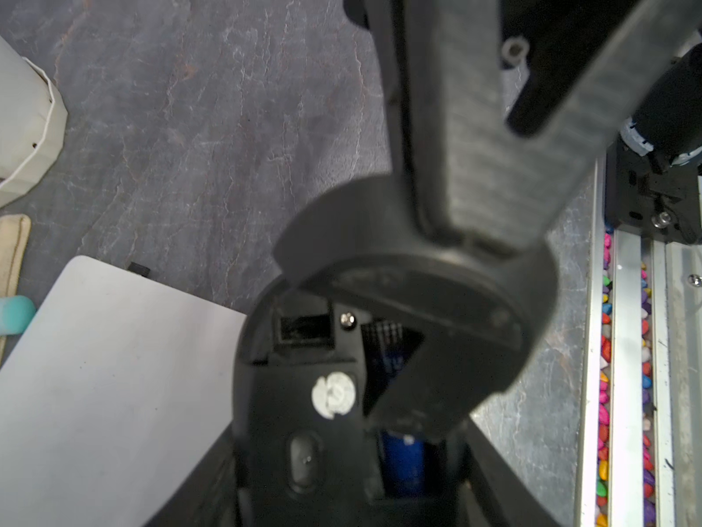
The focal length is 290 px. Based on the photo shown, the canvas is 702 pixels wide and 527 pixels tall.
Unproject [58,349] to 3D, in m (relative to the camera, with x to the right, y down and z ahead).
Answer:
(-0.207, 0.057, 0.205)

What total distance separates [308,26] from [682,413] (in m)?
0.451

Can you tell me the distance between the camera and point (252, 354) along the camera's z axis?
7.0 cm

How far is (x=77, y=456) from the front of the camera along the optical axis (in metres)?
0.186

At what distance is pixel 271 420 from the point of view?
2.65 inches

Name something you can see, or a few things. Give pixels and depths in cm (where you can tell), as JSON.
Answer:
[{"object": "wireless mouse", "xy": [307, 410], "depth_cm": 6.7}, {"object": "curved cover", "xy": [421, 282]}]

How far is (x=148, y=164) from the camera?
10.28 inches

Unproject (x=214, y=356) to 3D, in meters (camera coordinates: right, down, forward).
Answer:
(-0.095, 0.060, 0.204)

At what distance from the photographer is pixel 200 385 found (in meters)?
0.199

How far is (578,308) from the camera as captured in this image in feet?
0.760

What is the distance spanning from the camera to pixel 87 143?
26.7cm

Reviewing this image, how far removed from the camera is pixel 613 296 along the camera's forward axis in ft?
0.789

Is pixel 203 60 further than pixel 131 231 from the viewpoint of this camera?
Yes

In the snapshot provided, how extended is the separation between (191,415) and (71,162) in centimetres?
24.2

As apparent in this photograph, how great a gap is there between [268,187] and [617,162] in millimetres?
304

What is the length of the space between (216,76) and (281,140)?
0.103 meters

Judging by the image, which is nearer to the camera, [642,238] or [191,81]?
[642,238]

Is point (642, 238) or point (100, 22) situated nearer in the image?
point (642, 238)
